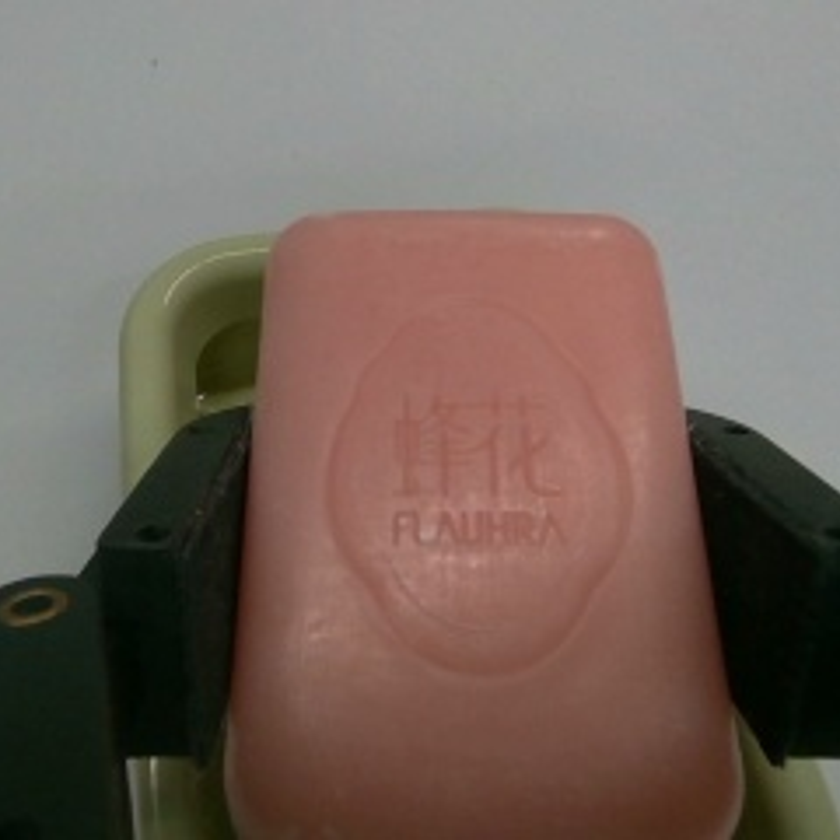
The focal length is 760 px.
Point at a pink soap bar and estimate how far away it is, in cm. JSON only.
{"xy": [484, 694], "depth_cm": 6.9}
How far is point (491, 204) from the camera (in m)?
0.180
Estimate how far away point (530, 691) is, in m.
0.069
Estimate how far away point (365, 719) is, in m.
0.068
